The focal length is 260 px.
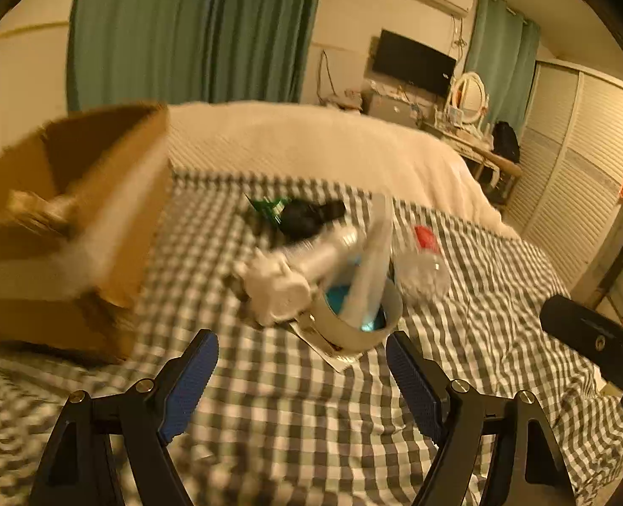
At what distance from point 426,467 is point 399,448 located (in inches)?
1.15

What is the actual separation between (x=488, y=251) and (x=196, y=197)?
1.548ft

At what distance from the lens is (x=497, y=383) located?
0.183 metres

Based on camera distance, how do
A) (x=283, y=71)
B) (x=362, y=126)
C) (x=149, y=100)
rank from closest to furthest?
(x=362, y=126) → (x=149, y=100) → (x=283, y=71)

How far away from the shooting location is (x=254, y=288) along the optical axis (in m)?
0.212

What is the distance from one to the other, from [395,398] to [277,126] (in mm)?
483

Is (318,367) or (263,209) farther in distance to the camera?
(263,209)

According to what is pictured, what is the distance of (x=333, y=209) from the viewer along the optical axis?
299 millimetres

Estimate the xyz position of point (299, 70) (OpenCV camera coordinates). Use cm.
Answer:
(-8.2, -153.7, 178.4)

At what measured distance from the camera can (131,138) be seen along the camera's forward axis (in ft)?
0.477

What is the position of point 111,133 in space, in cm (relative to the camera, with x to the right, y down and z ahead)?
(-26.4, -16.4, 24.2)

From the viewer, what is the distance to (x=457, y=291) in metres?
0.301

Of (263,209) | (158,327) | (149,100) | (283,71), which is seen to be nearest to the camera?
(158,327)

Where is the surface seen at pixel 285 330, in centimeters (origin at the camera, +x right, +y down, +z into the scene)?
(-2.1, 6.4, 20.7)

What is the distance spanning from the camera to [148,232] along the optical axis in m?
0.204

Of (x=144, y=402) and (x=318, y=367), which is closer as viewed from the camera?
(x=144, y=402)

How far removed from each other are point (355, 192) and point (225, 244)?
0.704 feet

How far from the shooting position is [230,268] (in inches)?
9.62

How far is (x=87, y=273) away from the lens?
0.098m

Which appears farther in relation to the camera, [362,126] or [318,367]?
[362,126]

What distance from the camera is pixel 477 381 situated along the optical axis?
18.7 centimetres

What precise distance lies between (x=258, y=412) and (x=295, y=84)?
2323mm

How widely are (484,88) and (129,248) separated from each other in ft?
8.989
